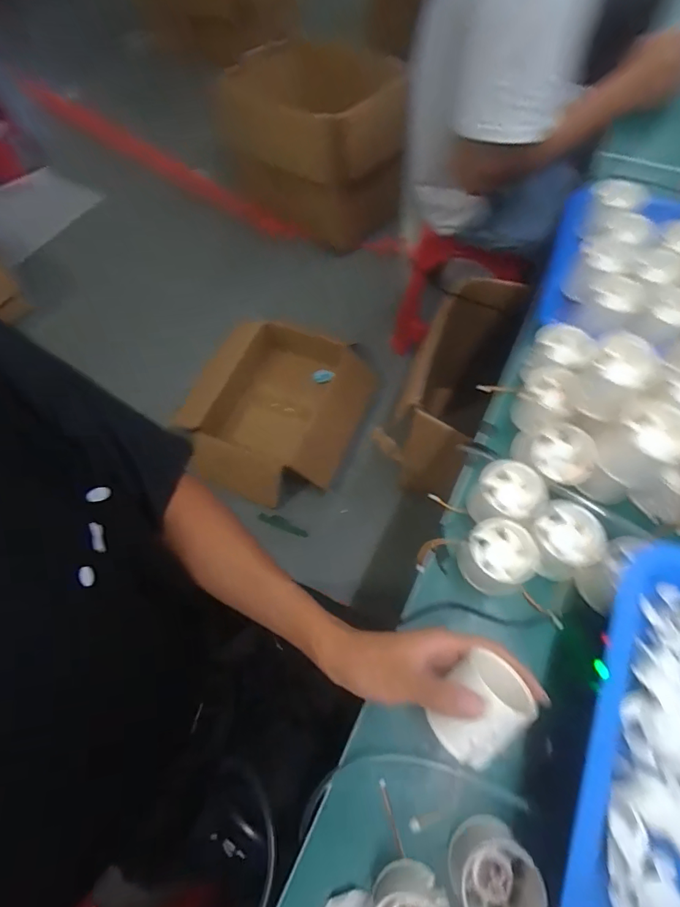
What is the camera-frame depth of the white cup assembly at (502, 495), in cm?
42.4
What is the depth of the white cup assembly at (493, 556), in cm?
40.3
